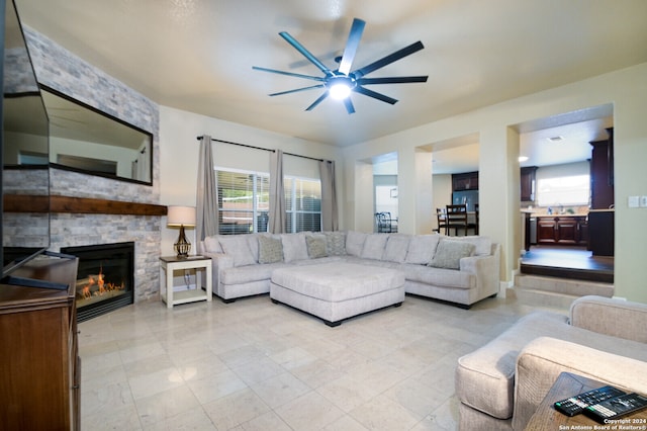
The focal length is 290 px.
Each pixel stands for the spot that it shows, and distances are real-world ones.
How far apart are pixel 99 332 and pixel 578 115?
5.89 meters

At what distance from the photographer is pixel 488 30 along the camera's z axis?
2.53 meters

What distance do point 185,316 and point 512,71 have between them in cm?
454

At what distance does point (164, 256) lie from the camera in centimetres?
419

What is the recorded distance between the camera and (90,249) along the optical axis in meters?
3.25

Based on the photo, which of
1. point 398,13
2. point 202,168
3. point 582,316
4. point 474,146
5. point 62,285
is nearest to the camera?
point 62,285

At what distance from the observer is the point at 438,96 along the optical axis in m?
3.90

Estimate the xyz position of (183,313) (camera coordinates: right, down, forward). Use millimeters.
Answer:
(-1629, 1135, 3428)

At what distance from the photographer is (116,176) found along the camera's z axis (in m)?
3.50

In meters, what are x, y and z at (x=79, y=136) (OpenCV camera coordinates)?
(-2.58, -0.84, 3.12)

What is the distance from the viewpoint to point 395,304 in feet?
11.7

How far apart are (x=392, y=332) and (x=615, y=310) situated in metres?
1.63

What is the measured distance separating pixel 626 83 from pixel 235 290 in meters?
5.13

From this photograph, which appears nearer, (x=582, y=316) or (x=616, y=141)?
(x=582, y=316)

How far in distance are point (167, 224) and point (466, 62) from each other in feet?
13.5

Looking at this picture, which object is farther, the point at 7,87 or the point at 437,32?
the point at 437,32

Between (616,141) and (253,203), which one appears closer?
(616,141)

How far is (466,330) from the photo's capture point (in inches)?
112

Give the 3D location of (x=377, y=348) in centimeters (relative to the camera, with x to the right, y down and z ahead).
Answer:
(45, 111, 246)

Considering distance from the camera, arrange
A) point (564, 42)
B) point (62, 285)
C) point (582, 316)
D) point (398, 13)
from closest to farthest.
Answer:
point (62, 285) → point (582, 316) → point (398, 13) → point (564, 42)

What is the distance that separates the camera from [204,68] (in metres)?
3.15

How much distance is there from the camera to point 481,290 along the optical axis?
145 inches

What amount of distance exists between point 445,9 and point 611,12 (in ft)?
4.35
